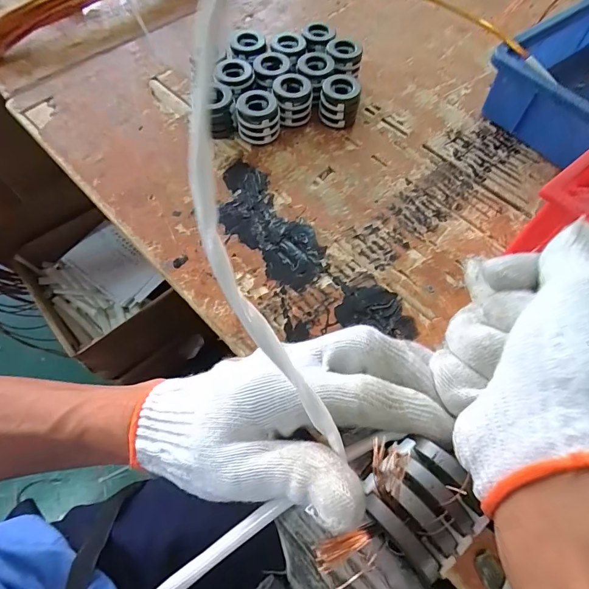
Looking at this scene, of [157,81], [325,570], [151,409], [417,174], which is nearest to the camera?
[325,570]

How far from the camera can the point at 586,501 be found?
4.73 inches

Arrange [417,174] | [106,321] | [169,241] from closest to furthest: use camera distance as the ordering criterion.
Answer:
[169,241] < [417,174] < [106,321]

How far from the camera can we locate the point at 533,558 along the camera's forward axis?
13.0 centimetres

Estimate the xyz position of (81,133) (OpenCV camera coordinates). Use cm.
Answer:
(-26.8, -20.3, 49.6)

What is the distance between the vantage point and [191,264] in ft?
1.336

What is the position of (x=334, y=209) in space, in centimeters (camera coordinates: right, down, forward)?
(4.6, -9.6, 44.4)

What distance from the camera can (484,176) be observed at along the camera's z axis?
0.479m

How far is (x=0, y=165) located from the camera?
798 mm

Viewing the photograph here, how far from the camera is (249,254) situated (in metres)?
0.414

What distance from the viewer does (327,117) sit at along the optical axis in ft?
1.622

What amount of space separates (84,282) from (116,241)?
0.410 feet

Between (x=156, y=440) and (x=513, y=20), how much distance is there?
0.789 m

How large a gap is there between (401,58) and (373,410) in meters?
0.579

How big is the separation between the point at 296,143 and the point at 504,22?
43.3 cm

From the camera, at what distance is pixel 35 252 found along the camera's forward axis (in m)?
0.931

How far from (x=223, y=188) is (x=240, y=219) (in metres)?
0.051

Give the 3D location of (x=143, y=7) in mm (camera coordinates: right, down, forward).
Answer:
(-246, -468, 642)

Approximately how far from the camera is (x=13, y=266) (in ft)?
3.017

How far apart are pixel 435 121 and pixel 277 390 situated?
1.552 feet

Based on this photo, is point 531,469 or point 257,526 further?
point 257,526

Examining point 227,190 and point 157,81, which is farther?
point 157,81

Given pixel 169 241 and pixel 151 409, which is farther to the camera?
pixel 169 241
